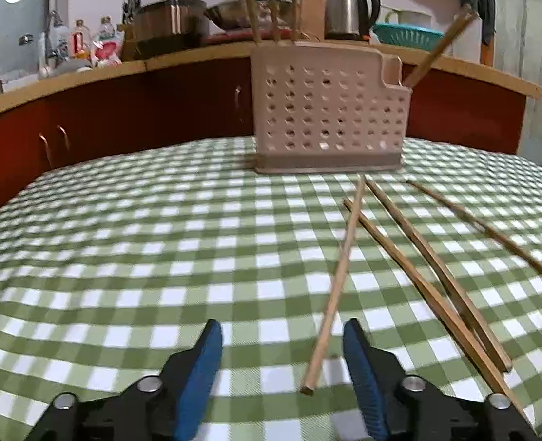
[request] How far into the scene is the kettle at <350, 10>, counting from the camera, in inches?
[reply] 29.1 inches
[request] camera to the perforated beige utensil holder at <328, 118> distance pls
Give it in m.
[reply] 0.309 metres
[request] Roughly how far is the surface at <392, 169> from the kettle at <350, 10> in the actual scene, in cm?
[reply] 71.1 centimetres
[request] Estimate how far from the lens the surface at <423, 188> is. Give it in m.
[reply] 0.299 metres
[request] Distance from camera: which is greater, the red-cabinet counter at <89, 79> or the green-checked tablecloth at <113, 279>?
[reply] the red-cabinet counter
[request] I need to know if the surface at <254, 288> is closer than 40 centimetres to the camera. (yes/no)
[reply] yes
